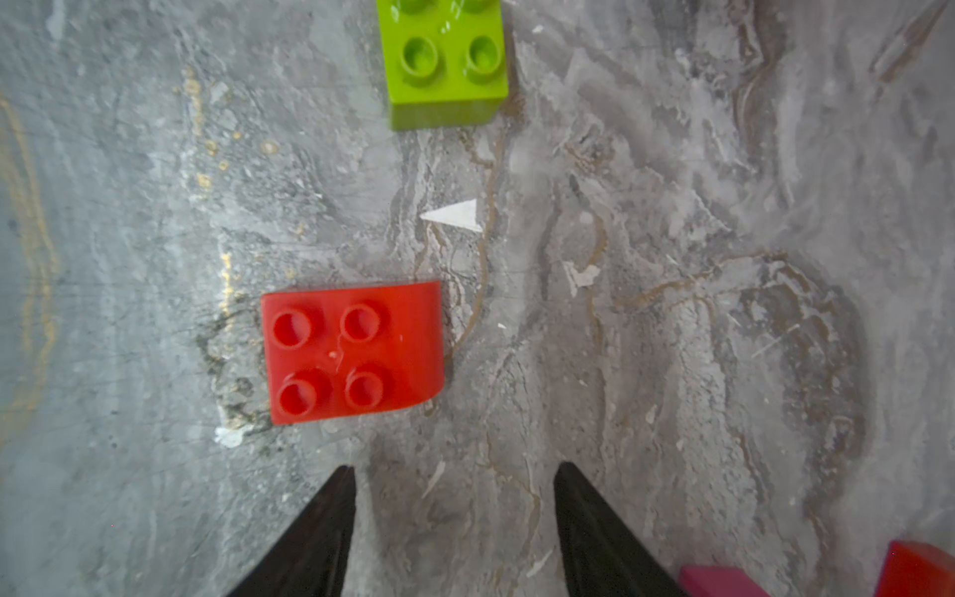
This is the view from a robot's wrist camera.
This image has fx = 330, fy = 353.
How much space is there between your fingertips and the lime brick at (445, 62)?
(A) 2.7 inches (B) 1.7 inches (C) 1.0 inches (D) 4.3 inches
(D) 4.3 inches

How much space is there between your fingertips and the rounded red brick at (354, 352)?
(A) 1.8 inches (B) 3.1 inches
(A) 1.8 inches

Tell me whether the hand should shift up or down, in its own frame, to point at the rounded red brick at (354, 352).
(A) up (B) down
(A) up

